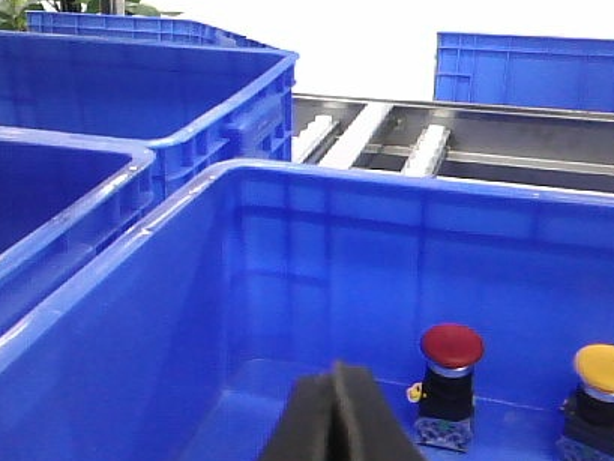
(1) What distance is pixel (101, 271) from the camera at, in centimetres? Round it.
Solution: Around 36 centimetres.
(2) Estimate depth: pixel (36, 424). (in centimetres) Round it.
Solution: 31 centimetres, roughly.
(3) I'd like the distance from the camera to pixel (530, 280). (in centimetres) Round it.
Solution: Looks like 45 centimetres.
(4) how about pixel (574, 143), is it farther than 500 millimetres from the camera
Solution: Yes
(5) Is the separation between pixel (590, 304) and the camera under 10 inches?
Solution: No
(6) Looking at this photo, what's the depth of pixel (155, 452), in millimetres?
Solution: Its depth is about 422 millimetres.
